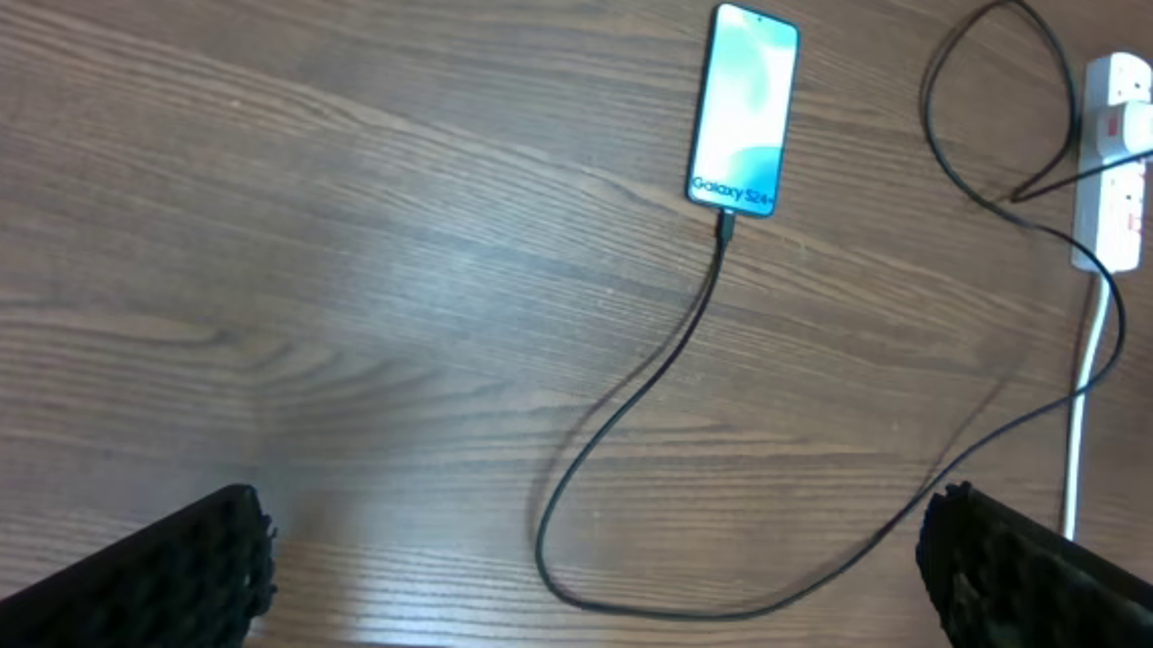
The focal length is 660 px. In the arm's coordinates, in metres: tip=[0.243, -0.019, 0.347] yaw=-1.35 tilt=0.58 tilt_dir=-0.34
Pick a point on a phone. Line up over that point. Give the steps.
Phone: at (735, 168)
Where the gripper would land: (402, 353)
Error right in the picture ≈ 0.241 m
Error up in the picture ≈ 0.140 m
Picture right, in the arm's axes = (cos(yaw), sin(yaw)) = (cos(-1.35), sin(-1.35)) = (0.219, -0.976)
Picture up, in the arm's axes = (-sin(yaw), cos(yaw)) = (0.976, 0.219)
Move = error right × picture right + error up × picture up = 0.241 × (0.219, -0.976) + 0.140 × (0.976, 0.219) = (0.189, -0.205) m
New position = tip + move = (0.243, -0.019) + (0.189, -0.205) = (0.432, -0.224) m
Length of the move = √(0.189² + (-0.205)²) = 0.279 m
Lined up to begin with (within 0.02 m)? 0.279 ≥ 0.02, so no
